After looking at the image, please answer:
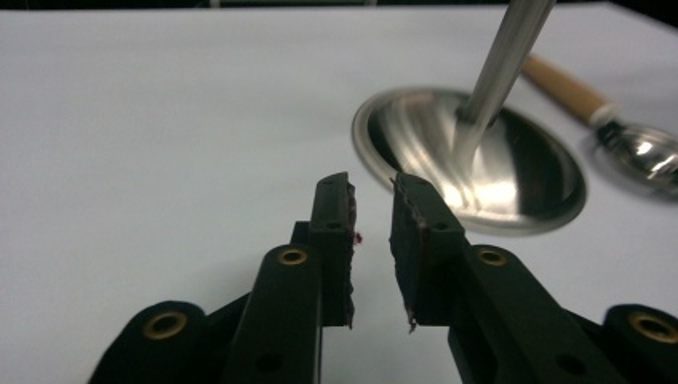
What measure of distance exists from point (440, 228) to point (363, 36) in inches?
12.17

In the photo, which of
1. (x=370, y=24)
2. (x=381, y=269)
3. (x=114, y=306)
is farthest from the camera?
(x=370, y=24)

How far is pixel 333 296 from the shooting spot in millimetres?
79

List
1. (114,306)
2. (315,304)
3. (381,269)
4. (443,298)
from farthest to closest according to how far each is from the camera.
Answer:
(381,269), (114,306), (443,298), (315,304)

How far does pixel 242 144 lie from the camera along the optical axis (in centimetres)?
19.7

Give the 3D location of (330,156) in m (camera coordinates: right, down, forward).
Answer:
(-0.005, -0.021, 0.199)

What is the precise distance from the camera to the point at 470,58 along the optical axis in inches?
13.13

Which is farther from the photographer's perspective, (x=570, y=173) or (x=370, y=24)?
(x=370, y=24)

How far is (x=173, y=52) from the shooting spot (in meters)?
0.268

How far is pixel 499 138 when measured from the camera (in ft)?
0.735

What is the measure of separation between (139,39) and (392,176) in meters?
0.237

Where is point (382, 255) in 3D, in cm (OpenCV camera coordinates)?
(1.9, 2.8, 15.4)

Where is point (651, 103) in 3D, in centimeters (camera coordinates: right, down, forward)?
(28.3, -8.1, 31.2)

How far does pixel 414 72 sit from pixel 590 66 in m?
0.214

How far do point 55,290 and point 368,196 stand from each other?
5.30 inches

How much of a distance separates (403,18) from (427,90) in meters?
0.185

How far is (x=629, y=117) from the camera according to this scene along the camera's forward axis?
285mm

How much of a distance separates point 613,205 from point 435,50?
0.212m

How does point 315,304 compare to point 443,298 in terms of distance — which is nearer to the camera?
point 315,304

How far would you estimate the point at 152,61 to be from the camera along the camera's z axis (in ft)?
0.831

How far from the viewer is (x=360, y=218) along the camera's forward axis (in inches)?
6.60

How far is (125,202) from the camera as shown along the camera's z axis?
0.516 feet

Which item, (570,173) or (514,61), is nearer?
(514,61)
